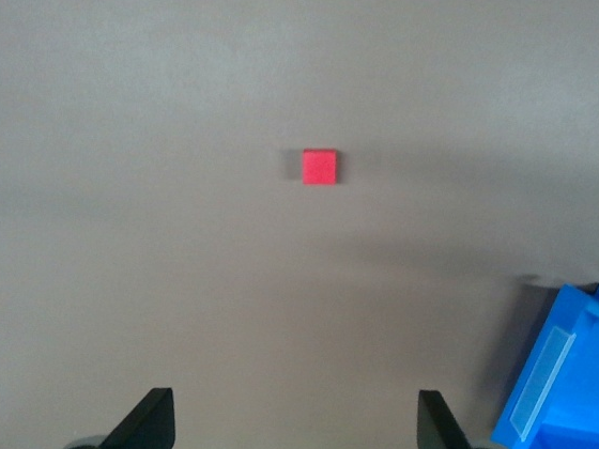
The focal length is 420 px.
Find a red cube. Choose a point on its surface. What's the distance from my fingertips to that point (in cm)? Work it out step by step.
Where the fingertips would meet: at (297, 416), depth ≈ 16.4 cm
Red cube: at (318, 159), depth ≈ 43.8 cm
Forward = object depth - fingertip depth = 43.8 - 16.4 = 27.4 cm
Right of the fingertips ≈ 0.5 cm
Down from the fingertips ≈ -16.8 cm
Total distance = √(forward² + right² + down²) = √(27.4² + 0.5² + (-16.8)²) = 32.1 cm
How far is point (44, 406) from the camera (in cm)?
59.5
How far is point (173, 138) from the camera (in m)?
0.457
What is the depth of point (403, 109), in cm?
44.1
